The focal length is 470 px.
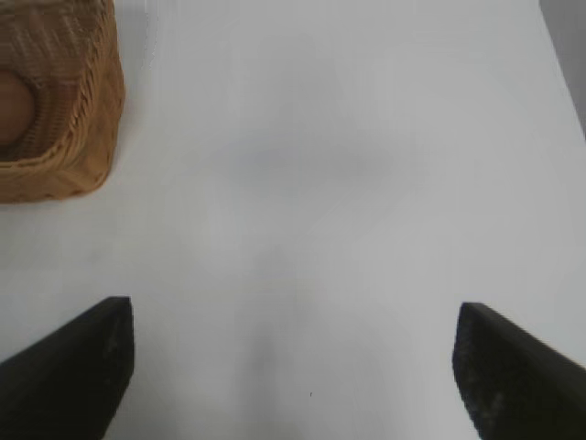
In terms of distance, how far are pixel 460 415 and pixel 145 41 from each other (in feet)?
1.388

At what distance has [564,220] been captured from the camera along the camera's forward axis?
0.371m

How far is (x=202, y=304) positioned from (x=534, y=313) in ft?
0.777

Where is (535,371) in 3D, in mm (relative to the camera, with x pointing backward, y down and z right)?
(-88, 31, 43)

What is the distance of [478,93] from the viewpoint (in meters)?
0.431

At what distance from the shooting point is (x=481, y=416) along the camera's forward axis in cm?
10.9

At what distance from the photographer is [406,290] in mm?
347

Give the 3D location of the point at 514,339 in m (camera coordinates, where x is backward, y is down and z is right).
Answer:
(-0.098, 0.028, 0.044)

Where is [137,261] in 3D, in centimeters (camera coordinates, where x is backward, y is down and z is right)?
(-36.0, 4.2, -12.4)

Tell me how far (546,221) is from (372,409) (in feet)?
0.654

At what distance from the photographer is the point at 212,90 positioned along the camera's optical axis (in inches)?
17.17

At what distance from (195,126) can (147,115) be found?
0.152ft

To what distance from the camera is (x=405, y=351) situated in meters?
0.323

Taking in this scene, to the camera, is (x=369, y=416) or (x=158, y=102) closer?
(x=369, y=416)

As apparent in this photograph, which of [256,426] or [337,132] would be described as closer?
[256,426]

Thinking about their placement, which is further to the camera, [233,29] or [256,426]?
[233,29]

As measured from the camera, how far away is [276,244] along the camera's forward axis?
367 millimetres

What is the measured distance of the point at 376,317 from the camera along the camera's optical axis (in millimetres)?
337

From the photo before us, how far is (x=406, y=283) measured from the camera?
0.350 meters

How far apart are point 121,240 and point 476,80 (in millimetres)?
341

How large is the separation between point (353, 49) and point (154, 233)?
0.254 metres
